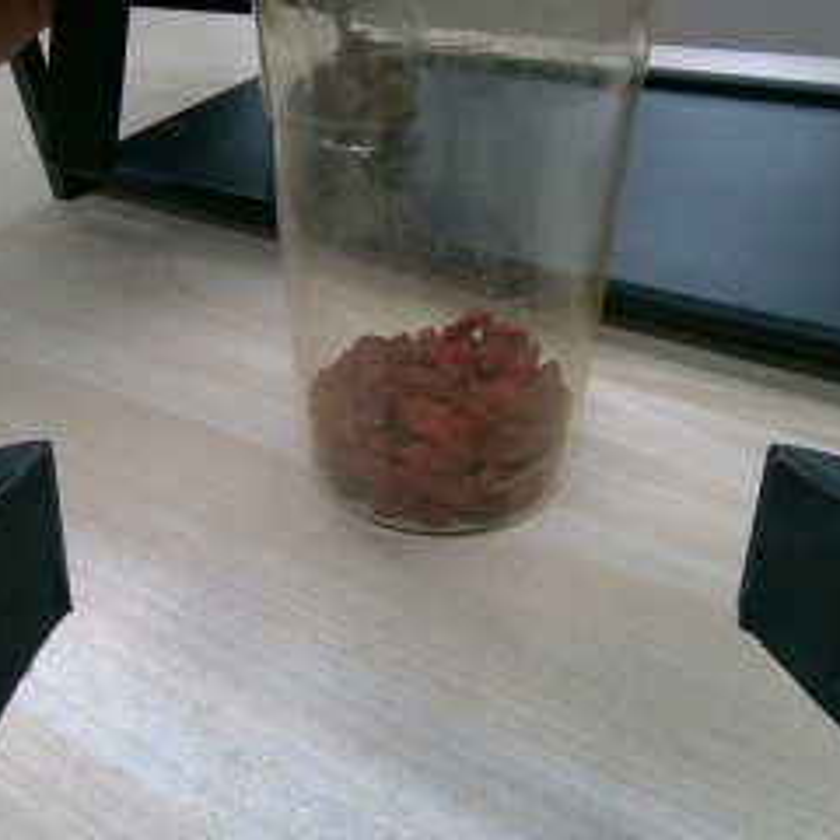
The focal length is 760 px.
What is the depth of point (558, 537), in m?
0.163
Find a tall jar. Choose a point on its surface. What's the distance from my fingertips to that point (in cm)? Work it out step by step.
Where the fingertips would meet: pixel (391, 465), depth ≈ 11.2 cm
Tall jar: pixel (453, 103), depth ≈ 11.4 cm
Forward = object depth - fingertip depth = 11.4 - 11.2 = 0.2 cm
Right of the fingertips ≈ 0.9 cm
Down from the fingertips ≈ -5.4 cm
Straight-line distance = √(forward² + right² + down²) = √(0.2² + 0.9² + (-5.4)²) = 5.5 cm
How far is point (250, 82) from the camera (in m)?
0.398
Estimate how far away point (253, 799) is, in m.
0.124
